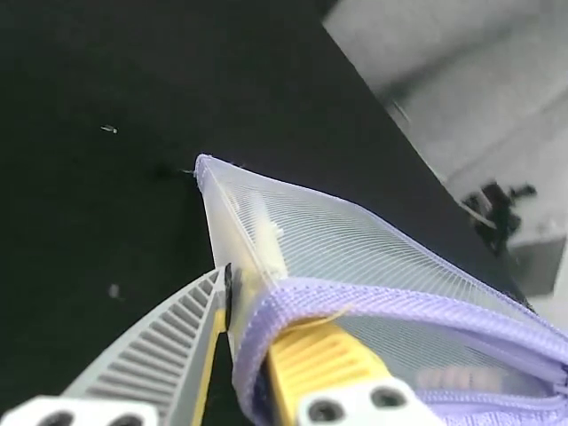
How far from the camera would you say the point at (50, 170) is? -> Roughly 10.0 in
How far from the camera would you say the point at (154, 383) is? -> Roughly 3.4 in
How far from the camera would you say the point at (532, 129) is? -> Roughly 23.3 in
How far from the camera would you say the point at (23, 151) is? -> Roughly 9.8 in
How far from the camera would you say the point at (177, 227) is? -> Roughly 11.2 in
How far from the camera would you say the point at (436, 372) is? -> Roughly 5.8 in
